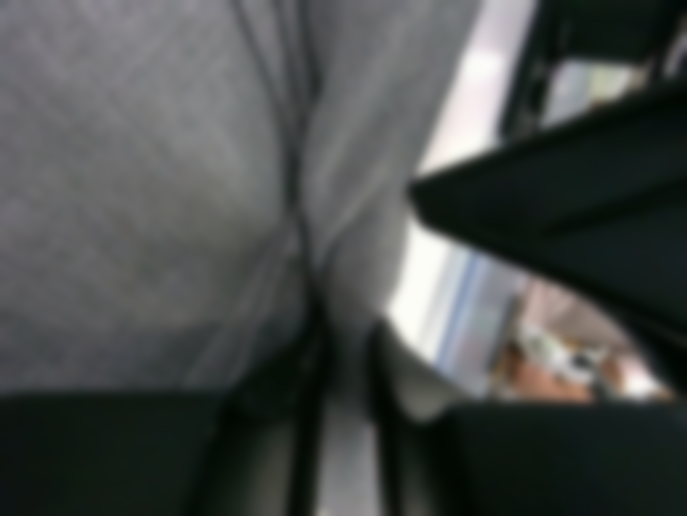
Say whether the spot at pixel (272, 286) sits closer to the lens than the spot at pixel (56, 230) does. no
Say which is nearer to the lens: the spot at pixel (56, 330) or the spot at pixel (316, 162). the spot at pixel (56, 330)
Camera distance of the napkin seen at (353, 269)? 12.2 cm
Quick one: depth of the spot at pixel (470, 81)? 21.0 cm
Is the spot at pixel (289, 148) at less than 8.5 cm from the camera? no
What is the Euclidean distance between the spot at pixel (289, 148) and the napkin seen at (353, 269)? 3.8 cm
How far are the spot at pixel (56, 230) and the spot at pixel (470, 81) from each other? 19.9 cm
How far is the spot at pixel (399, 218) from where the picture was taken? 12.2 cm
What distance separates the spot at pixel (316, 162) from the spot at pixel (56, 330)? 6.6 cm
